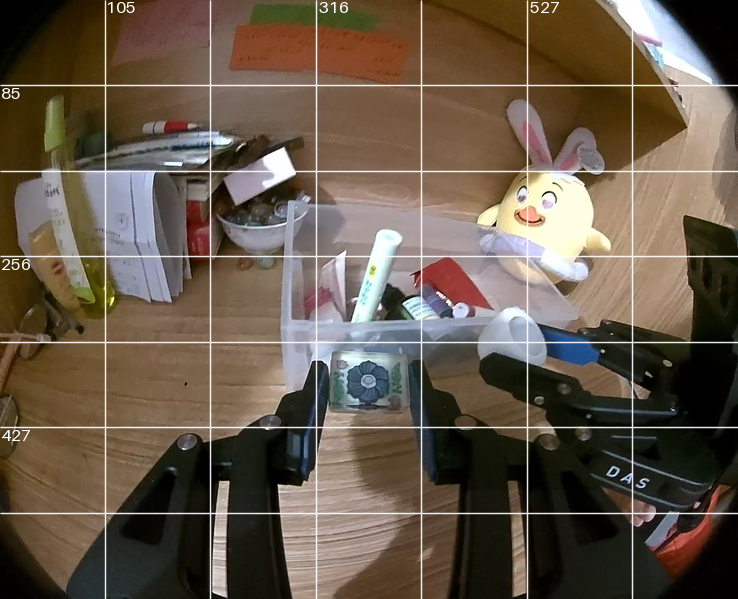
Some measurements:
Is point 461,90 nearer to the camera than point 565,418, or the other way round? point 565,418
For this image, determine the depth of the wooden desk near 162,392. approximately 16cm
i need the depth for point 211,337 approximately 21cm
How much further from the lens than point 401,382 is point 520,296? approximately 17cm
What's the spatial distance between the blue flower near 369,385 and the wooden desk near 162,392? approximately 17cm
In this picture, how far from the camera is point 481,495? approximately 5cm
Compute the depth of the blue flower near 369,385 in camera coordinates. approximately 12cm
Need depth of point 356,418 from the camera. approximately 19cm
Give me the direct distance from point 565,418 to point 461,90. approximately 39cm
